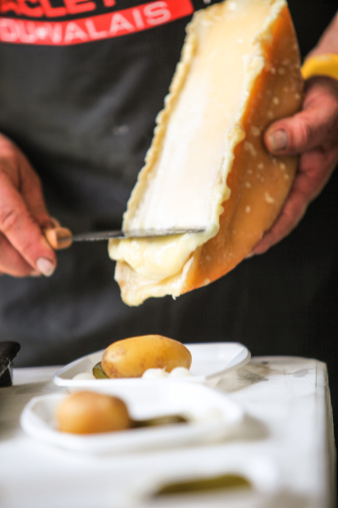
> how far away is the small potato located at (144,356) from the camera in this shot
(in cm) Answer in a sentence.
Relative to the camera, the small potato located at (144,356) sits at a depth of 75.9 centimeters.
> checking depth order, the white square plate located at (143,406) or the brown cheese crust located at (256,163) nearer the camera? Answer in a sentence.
Comparing the white square plate located at (143,406) with the brown cheese crust located at (256,163), the nearer to the camera is the white square plate.
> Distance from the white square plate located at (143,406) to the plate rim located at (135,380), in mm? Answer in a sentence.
The plate rim located at (135,380) and the white square plate located at (143,406) sit about 41 millimeters from each other.
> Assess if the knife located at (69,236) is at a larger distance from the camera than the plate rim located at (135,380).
Yes.
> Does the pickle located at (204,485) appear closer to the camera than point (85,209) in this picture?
Yes.
